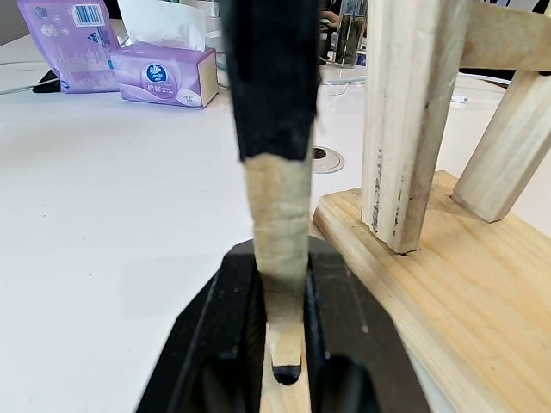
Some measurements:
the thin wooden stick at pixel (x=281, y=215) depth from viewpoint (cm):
6.0
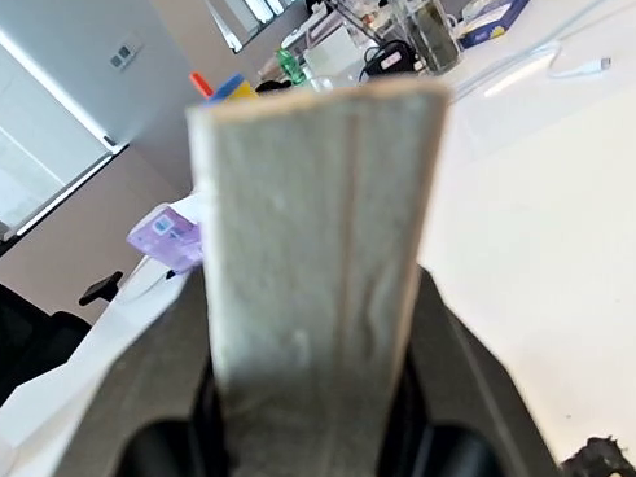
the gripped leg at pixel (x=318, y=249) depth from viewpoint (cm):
5.3
